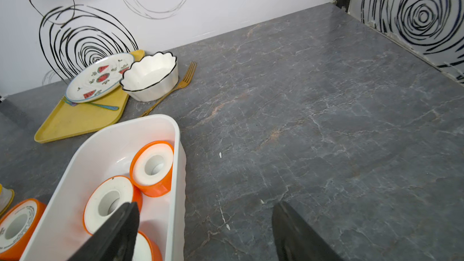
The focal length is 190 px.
Question: Which side of the gripper, left or right, faces away from the orange spool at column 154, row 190 in the camera image?
[A] right [B] left
Answer: A

Question: Which word, right or left, makes 'the orange spool is not to the ___ of the gripper' false from the camera's view?
[A] left [B] right
Answer: A

